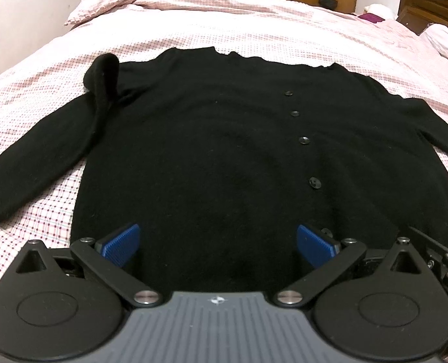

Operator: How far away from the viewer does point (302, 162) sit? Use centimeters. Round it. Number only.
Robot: 23
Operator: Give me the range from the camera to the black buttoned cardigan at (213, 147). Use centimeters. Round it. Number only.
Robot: 23
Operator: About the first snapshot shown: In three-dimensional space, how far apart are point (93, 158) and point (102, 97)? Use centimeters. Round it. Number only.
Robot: 8
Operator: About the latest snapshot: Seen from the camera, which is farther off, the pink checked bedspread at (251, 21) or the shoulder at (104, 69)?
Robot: pink checked bedspread
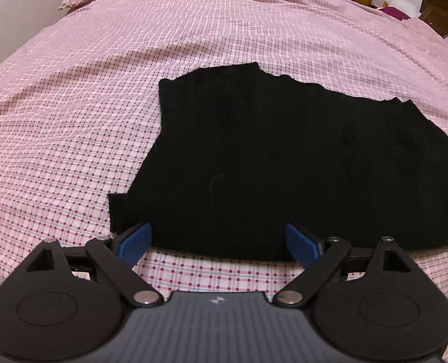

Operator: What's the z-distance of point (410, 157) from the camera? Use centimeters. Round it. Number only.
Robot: 24
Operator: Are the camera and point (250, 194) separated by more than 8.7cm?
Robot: Yes.
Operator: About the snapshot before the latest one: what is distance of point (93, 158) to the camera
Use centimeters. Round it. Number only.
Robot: 21
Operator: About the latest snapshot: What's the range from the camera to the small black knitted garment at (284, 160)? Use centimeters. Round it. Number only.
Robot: 21
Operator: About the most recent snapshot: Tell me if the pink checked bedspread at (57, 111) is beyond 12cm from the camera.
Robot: Yes.
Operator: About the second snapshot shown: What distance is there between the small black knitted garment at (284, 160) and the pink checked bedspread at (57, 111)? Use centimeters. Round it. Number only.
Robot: 27
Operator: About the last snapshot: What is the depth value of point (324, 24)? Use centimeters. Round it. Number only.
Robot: 53
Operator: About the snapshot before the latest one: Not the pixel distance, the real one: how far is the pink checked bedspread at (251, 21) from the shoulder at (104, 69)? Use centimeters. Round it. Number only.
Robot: 64
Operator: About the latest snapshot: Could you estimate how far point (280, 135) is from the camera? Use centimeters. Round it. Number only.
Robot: 23
